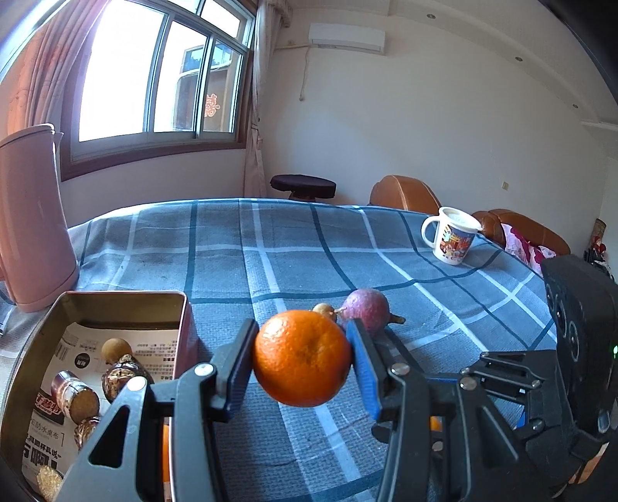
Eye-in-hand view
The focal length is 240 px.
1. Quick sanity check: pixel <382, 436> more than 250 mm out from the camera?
no
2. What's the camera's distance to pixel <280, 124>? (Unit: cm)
219
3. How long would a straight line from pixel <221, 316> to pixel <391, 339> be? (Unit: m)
0.18
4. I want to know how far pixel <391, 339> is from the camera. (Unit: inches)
9
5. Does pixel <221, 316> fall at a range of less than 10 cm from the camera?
no
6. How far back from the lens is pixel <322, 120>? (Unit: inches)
83
